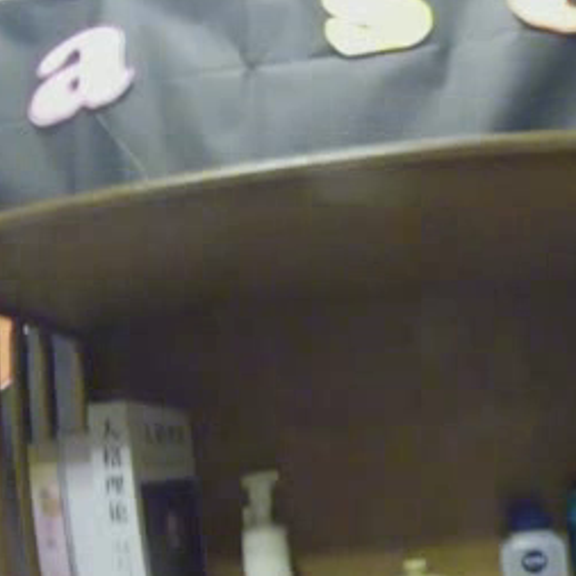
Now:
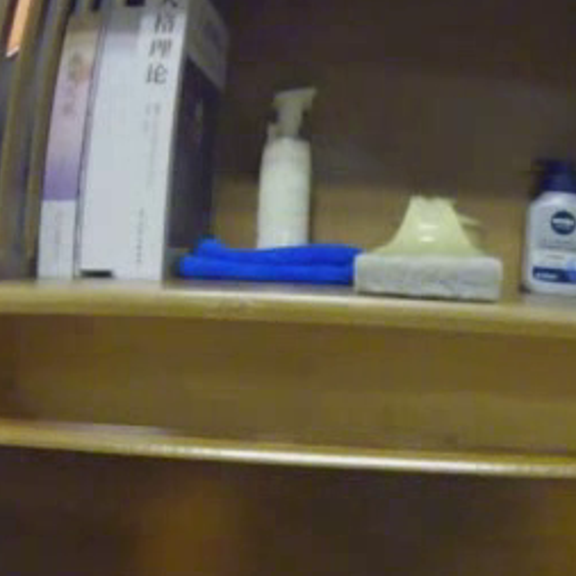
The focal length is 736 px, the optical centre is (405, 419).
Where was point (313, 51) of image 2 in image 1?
[271, 412]
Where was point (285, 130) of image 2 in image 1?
[259, 516]
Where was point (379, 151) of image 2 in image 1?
[351, 506]
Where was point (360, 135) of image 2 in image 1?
[332, 491]
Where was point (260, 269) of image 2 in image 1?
out of view
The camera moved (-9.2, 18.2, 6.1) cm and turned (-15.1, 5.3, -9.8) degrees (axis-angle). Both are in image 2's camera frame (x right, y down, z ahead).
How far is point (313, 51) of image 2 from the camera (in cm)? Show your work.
Same point in image 1: (271, 412)
Lens distortion: too large to triangulate
Depth by eye ~ 60.1 cm
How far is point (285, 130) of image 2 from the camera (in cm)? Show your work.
Same point in image 1: (259, 516)
Lens distortion: too large to triangulate
Depth by eye ~ 59.3 cm
